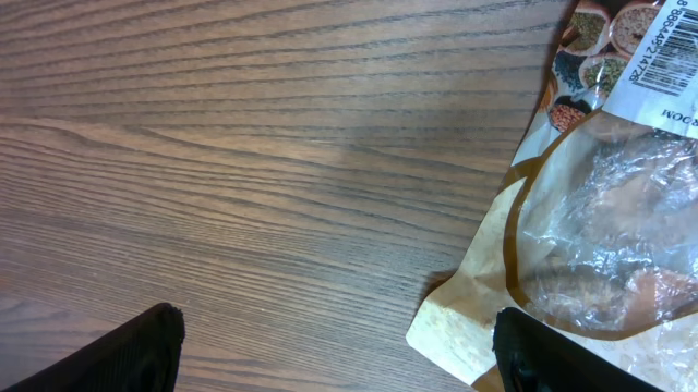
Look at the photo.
If a plan requires the packet at (582, 254) to be right of the gripper in the camera view, is that requirement met?
=> yes
If you swept your eyes down from the top edge of the picture, which of the packet at (582, 254) or the barcode label at (662, 85) would you come to first?
=> the barcode label
If the gripper must avoid moving toward the packet at (582, 254), should it shift left or right in the camera image?
=> left
